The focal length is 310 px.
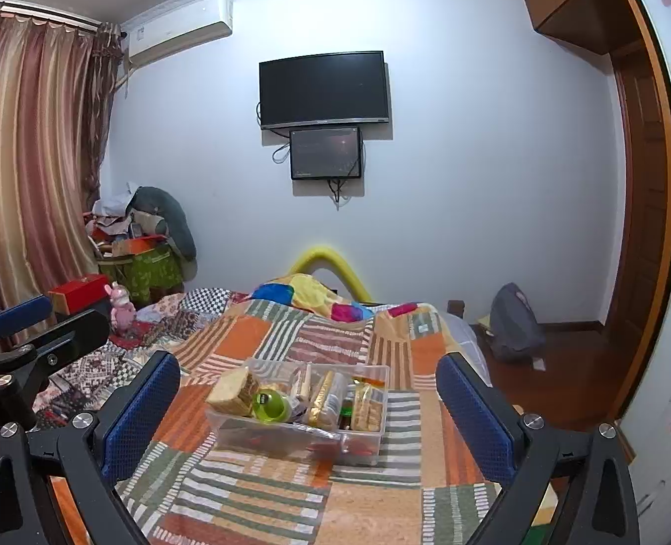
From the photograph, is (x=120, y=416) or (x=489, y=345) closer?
(x=120, y=416)

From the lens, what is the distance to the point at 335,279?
185.9cm

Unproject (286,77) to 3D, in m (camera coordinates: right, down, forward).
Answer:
(-0.254, -1.112, 1.480)

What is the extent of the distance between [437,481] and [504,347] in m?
1.418

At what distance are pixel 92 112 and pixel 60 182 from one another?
2.053 feet

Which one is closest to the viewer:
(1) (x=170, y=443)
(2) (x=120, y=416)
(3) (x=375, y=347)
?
(2) (x=120, y=416)

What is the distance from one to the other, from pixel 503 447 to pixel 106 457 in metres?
0.110

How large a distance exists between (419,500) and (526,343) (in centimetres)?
146.4

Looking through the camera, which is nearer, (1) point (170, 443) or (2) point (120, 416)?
(2) point (120, 416)

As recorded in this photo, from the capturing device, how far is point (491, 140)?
1.498 meters

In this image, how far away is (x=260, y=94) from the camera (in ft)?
5.010

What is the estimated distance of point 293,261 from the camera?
1872mm

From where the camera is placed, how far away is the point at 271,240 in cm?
185.1

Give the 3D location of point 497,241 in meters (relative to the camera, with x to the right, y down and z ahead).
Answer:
(0.979, -0.185, 1.666)

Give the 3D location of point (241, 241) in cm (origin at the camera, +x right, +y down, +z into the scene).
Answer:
(-59.4, -19.6, 187.9)

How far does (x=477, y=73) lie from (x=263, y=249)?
1.721 meters

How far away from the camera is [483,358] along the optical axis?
766mm

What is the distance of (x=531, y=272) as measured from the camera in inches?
66.23

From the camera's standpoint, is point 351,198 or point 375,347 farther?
point 351,198

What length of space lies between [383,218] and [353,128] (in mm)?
533

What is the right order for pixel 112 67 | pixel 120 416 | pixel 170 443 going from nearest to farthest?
pixel 120 416, pixel 170 443, pixel 112 67

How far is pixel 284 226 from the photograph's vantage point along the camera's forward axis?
1817 millimetres

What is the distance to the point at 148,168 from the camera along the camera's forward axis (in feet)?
5.924
